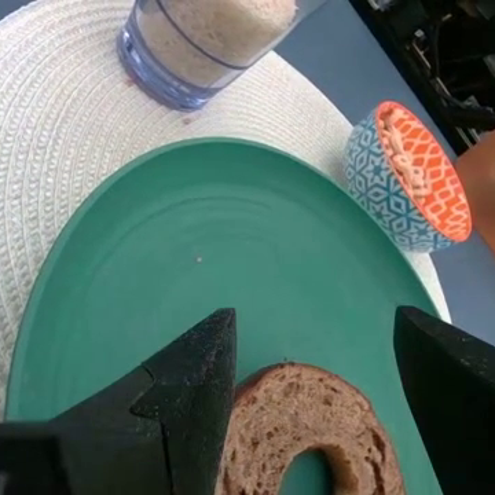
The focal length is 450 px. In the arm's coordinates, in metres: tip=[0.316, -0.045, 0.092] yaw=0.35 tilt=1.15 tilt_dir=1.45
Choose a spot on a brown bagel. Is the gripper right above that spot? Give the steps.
Brown bagel: pixel (301, 433)
Going straight down, the gripper lands at: (116, 408)
Error right in the picture ~ 0.069 m
Error up in the picture ~ -0.004 m
Picture right, in the arm's axes = (cos(yaw), sin(yaw)) = (cos(0.35), sin(0.35)) = (0.939, 0.343)
Picture up, in the arm's axes = (-sin(yaw), cos(yaw)) = (-0.343, 0.939)
Move = error right * picture right + error up * picture up = 0.069 * (0.939, 0.343) + (-0.004) * (-0.343, 0.939) = (0.066, 0.020) m
Target = tip + move = (0.316, -0.045) + (0.066, 0.020) = (0.382, -0.025) m
Length of the move = sqrt(0.066**2 + 0.020**2) = 0.069 m
Lined up (within 0.02 m)? 0.069 >= 0.02, so no
